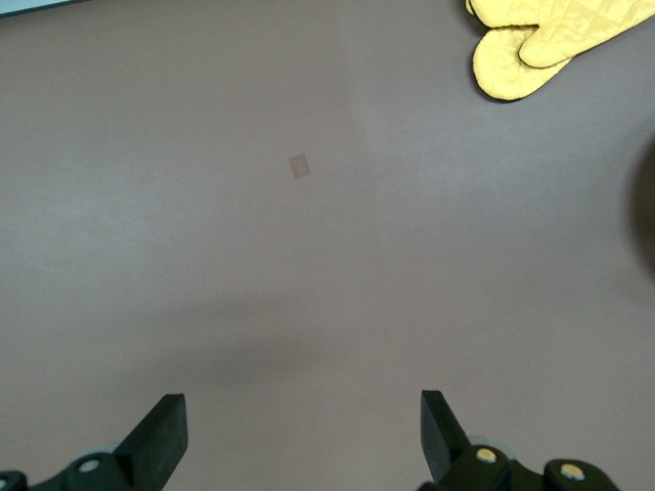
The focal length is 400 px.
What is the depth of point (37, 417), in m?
0.612
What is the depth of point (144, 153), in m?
0.568
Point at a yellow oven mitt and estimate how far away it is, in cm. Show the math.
Pixel: (504, 76)
Edges: (485, 35), (539, 87)
Apparent span = √((539 - 485)² + (87 - 35)²) = 75 px
Actual span ≈ 9.9 cm
Distance = focal length · actual span / apparent span = 400 · 9.9 / 75 = 52.8 cm
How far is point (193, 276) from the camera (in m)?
0.580
